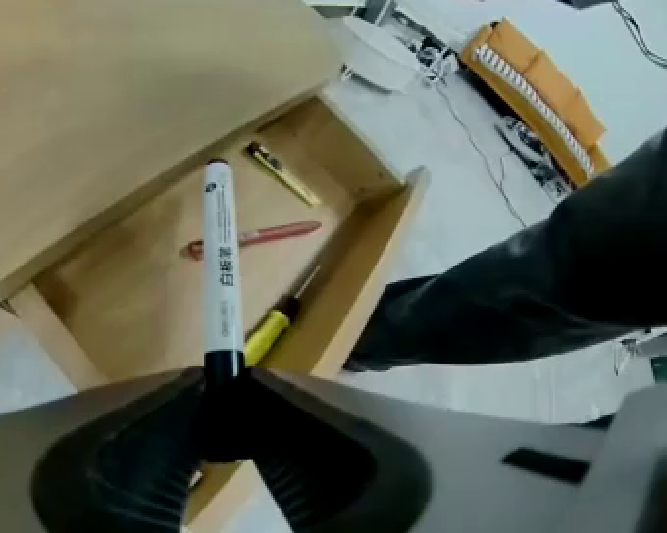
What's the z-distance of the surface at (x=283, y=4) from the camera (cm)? Somewhere near 30.5 cm.
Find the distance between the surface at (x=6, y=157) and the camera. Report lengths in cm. Around 7.6 cm.
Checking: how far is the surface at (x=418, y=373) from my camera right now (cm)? 84.1 cm from the camera.
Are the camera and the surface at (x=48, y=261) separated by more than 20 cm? No.
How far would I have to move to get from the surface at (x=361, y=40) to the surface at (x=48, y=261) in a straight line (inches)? Best guess: 59.1 in.
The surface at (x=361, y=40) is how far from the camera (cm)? The surface at (x=361, y=40) sits about 116.2 cm away.
